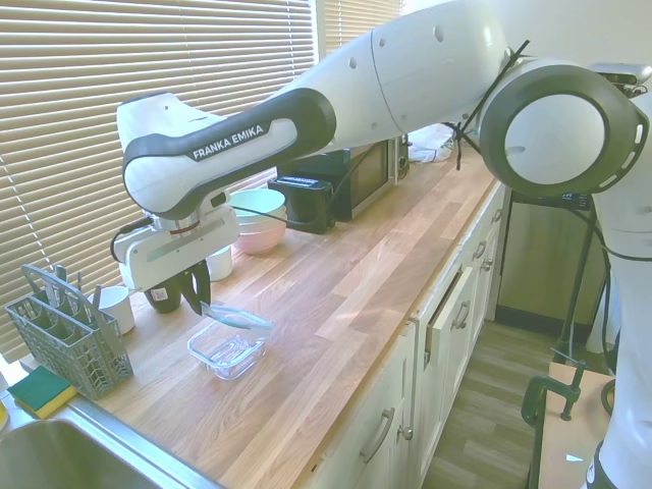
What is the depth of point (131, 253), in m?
0.553
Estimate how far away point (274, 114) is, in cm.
38.1
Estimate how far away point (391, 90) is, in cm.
37.4
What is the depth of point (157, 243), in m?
0.580
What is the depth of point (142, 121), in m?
0.507
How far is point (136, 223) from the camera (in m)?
0.563
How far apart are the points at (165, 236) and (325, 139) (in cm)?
31.9
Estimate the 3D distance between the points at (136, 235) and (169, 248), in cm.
5.2
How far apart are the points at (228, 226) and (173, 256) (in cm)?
10.7
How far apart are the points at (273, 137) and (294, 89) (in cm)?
4.9
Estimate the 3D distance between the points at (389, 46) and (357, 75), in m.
0.038
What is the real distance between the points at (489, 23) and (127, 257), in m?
0.506
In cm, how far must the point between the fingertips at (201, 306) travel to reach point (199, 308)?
1.6
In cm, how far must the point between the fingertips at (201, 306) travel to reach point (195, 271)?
7.2
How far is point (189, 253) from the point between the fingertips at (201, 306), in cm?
11.4
